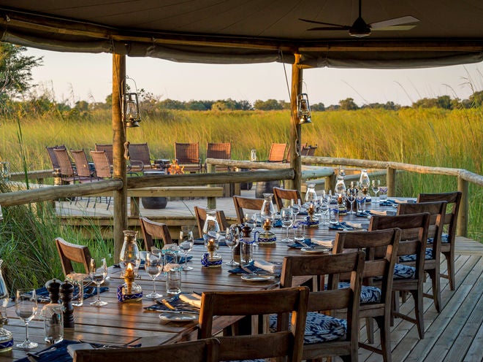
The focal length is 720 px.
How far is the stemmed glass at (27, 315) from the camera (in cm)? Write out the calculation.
Edge pixels: (26, 289), (26, 350)
Real span ≈ 24.2 cm
Span in the image = 350 - 289 = 61 px
Distance from the camera = focal length * real span / span in the image = 720 * 24.2 / 61 = 285.6 cm
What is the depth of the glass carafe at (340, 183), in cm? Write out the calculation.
Edge pixels: (340, 167), (338, 195)
Real span ≈ 27.0 cm
Span in the image = sqrt((340 - 338)^2 + (195 - 167)^2) = 28 px
Distance from the camera = focal length * real span / span in the image = 720 * 27.0 / 28 = 694.3 cm
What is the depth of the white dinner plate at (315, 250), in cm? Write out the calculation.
Edge pixels: (300, 250), (330, 250)
Real span ≈ 19.2 cm
Span in the image = 330 - 300 = 30 px
Distance from the camera = focal length * real span / span in the image = 720 * 19.2 / 30 = 460.8 cm
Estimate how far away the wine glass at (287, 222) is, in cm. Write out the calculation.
Edge pixels: (286, 207), (287, 242)
Real span ≈ 25.9 cm
Span in the image = sqrt((287 - 286)^2 + (242 - 207)^2) = 35 px
Distance from the camera = focal length * real span / span in the image = 720 * 25.9 / 35 = 532.8 cm
